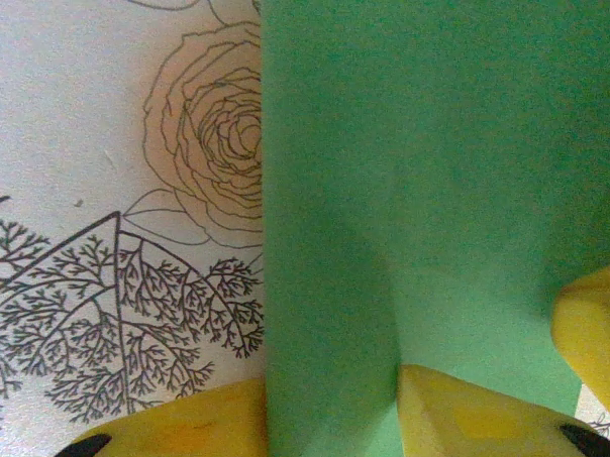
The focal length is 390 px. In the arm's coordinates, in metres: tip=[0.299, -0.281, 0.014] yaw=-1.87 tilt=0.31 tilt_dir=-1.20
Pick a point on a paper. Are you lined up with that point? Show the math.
Paper: at (449, 148)
Where the gripper would land: (334, 386)
Error right in the image ≈ 0.024 m
Error up in the image ≈ 0.054 m
Image right, in the arm's axes = (cos(yaw), sin(yaw)) = (cos(-1.87), sin(-1.87)) = (-0.295, -0.956)
Image up, in the arm's axes = (-sin(yaw), cos(yaw)) = (0.956, -0.295)
Move = error right · image right + error up · image up = 0.024 · (-0.295, -0.956) + 0.054 · (0.956, -0.295) = (0.045, -0.039) m
New position = tip + move = (0.299, -0.281) + (0.045, -0.039) = (0.344, -0.320) m
Distance to move = √(0.045² + (-0.039)²) = 0.060 m
Lined up (within 0.02 m)? 0.060 ≥ 0.02, so no
